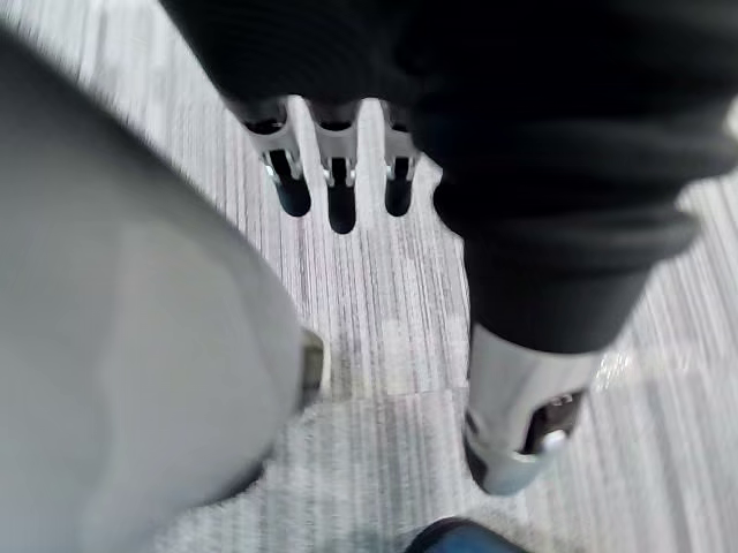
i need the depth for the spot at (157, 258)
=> 0.101m from the camera.
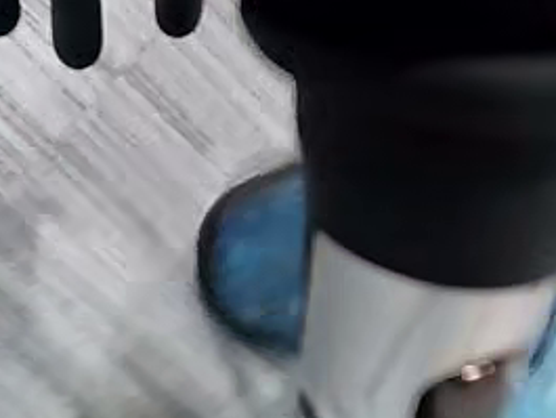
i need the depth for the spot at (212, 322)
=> 0.642m from the camera.
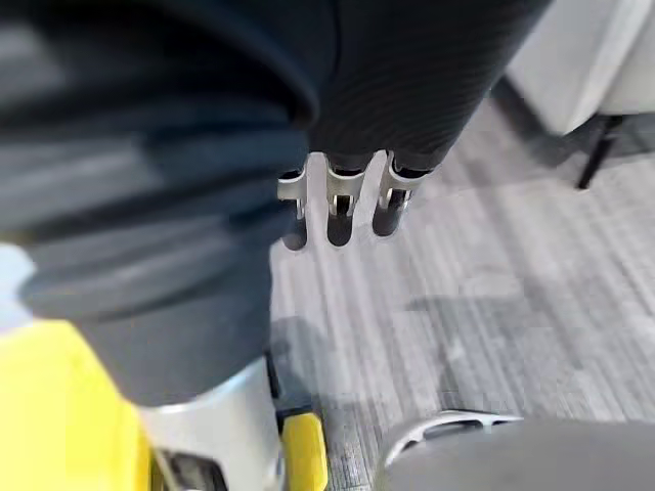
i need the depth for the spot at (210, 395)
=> 0.068m from the camera.
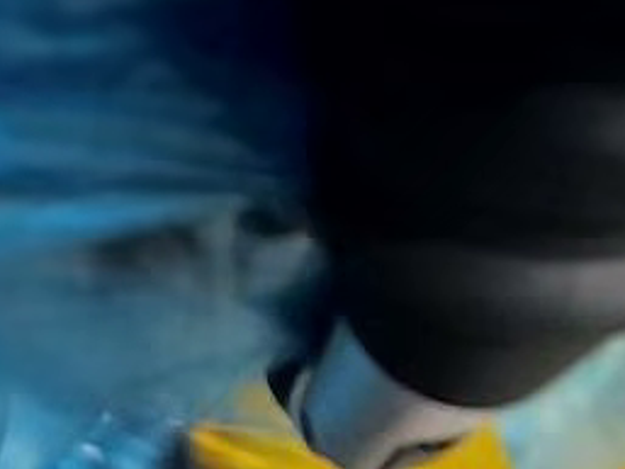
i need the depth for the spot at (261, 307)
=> 0.102m from the camera.
